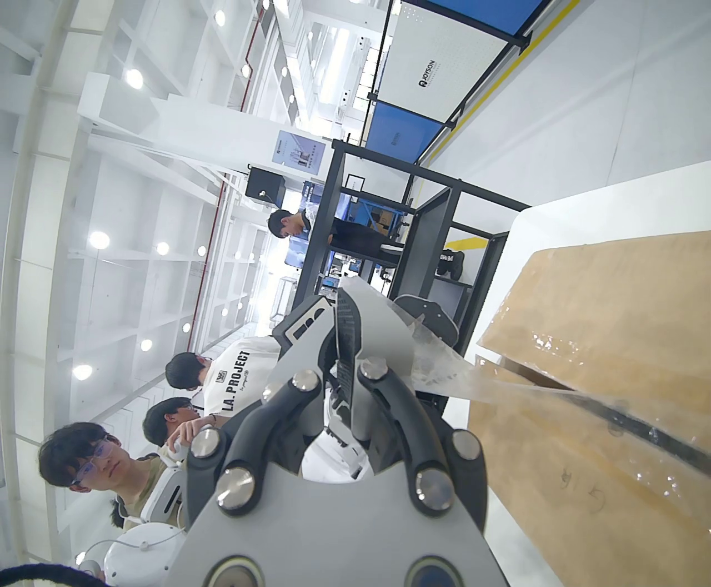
whats closer to the camera the point at x=255, y=162 or the point at x=419, y=254
the point at x=419, y=254
How far away does the point at x=572, y=494 sit from the point where this was shot? Roughly is fine.
18 cm
Could you work out the distance between the point at x=168, y=469 and the point at x=572, y=494? Roughly is fine.
102 cm
what depth is the point at x=168, y=469 at
Roughly is fine.
81 cm
Who's farther from the camera here, the point at x=255, y=178 or the point at x=576, y=265?
the point at x=255, y=178
At what distance from the camera does the point at x=509, y=312 appear? Roughly is fine.
30 cm
